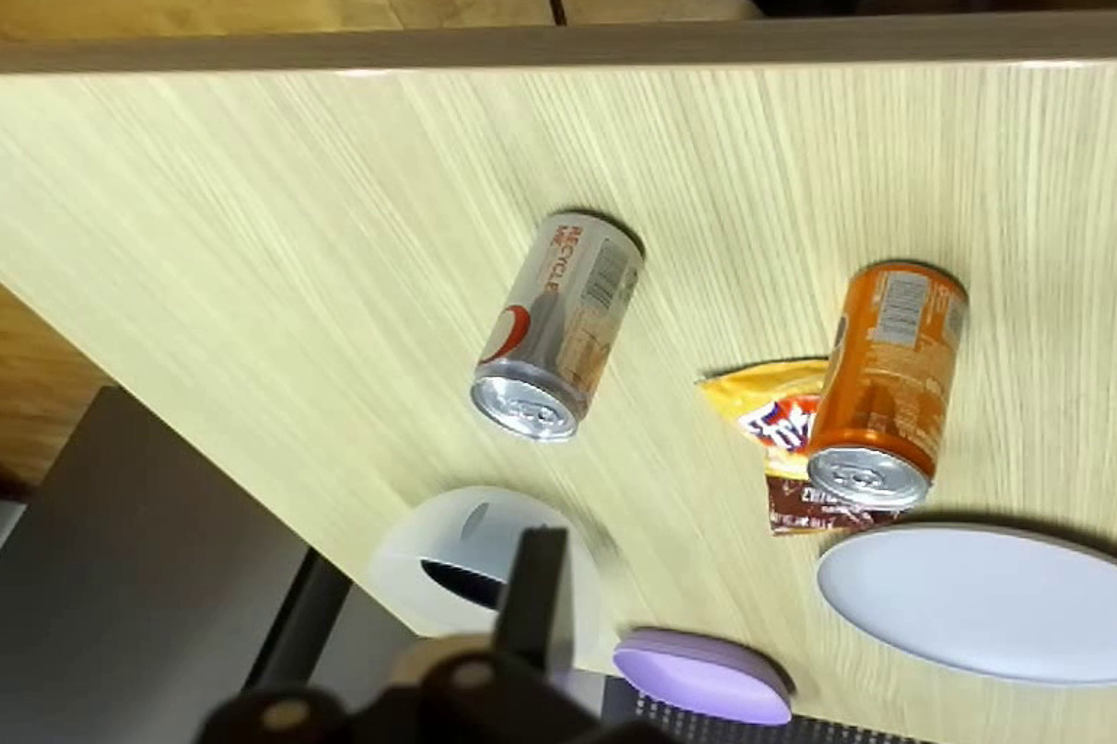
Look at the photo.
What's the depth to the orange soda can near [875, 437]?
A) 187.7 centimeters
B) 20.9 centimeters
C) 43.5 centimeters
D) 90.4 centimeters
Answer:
C
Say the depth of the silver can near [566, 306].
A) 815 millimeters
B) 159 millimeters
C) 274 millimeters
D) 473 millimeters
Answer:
D
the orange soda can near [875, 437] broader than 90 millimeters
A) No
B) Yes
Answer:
A
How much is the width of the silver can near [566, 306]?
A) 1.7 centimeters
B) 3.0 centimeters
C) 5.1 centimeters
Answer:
C
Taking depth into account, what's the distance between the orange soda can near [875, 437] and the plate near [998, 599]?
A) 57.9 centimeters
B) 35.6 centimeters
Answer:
B
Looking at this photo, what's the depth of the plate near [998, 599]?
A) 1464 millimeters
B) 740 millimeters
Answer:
B
